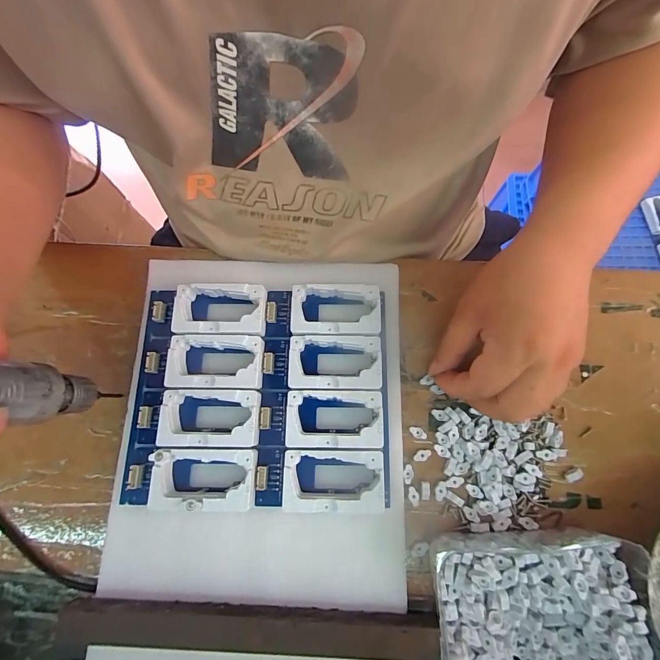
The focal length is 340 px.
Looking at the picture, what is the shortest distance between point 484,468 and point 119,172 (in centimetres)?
97.5

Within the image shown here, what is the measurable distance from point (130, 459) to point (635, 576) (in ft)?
1.124

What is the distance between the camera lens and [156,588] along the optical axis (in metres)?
0.231

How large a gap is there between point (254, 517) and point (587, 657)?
0.229 meters

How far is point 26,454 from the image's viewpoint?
0.880ft

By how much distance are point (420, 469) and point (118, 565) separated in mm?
221

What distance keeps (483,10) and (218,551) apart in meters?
0.345

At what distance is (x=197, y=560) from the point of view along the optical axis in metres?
0.236

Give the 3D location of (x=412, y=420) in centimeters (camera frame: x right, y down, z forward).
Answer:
(6.6, 7.1, 26.9)

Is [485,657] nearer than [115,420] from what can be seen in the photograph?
Yes

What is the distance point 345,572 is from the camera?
23.2 cm

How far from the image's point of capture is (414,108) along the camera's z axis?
200 mm

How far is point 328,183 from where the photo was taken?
253 mm

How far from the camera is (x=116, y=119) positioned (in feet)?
0.750

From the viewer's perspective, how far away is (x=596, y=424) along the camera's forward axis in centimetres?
26.1

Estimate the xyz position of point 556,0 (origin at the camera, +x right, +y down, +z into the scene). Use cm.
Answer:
(10.7, -15.5, 16.3)

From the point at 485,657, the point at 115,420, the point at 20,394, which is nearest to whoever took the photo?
the point at 20,394

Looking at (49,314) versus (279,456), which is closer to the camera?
(279,456)

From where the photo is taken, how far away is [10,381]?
0.181m

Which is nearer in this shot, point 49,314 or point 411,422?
point 411,422

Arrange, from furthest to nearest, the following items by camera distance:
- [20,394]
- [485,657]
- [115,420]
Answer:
[115,420]
[485,657]
[20,394]

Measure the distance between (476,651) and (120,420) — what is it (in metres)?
0.298

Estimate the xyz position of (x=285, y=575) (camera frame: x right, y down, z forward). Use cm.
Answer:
(-3.0, 16.9, 23.4)
